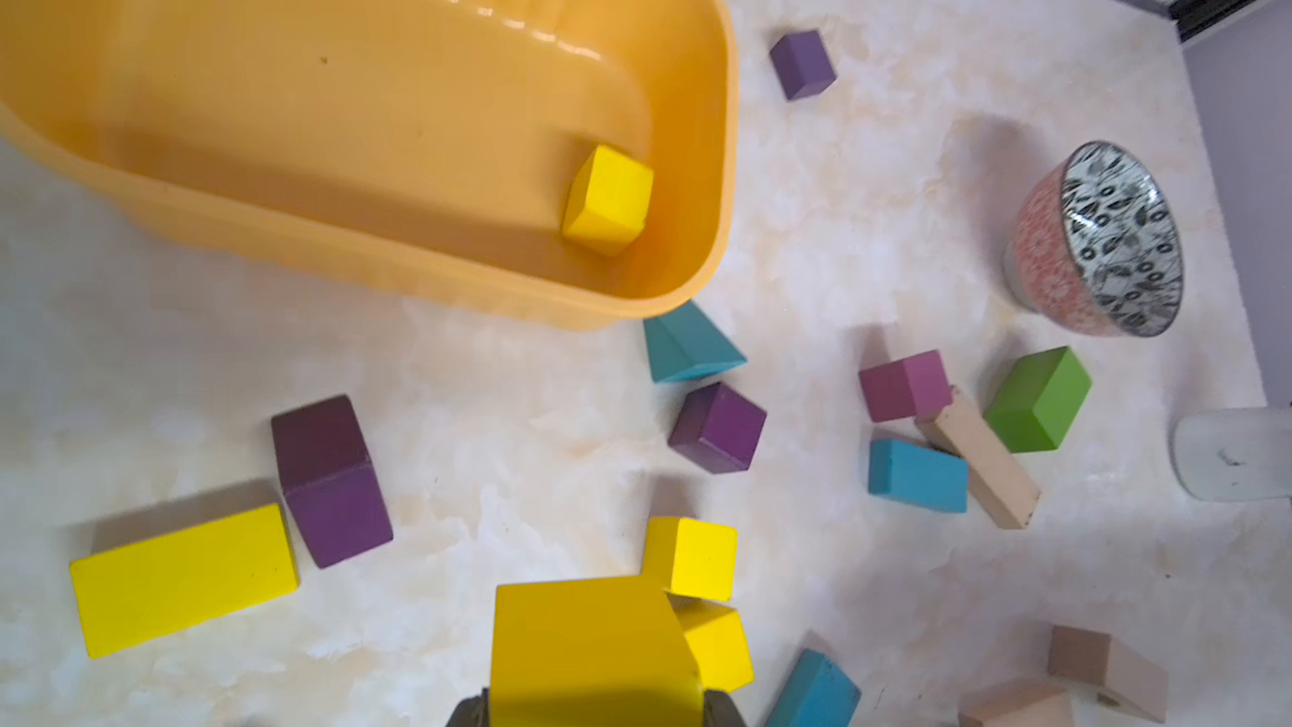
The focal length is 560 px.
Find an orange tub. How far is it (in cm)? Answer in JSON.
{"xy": [342, 105], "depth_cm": 23.7}
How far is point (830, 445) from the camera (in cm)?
31.2
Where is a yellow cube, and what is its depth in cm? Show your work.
Pixel: (609, 196)
Edge pixels: (573, 184), (645, 220)
Size in the image = √((645 - 573)² + (220 - 184)²) = 80 px
Actual size ≈ 3.5 cm
Distance = focal length · actual size / size in the image = 560 · 3.5 / 80 = 24.5 cm
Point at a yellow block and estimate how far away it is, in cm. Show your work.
Pixel: (152, 587)
Edge pixels: (170, 533), (196, 623)
Size in the image = √((196 - 170)² + (623 - 533)²) = 94 px
Actual size ≈ 2.9 cm
Distance = focal length · actual size / size in the image = 560 · 2.9 / 94 = 17.3 cm
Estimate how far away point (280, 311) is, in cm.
22.2
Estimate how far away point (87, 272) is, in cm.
20.0
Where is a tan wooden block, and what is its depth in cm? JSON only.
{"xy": [1006, 492], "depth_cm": 33.7}
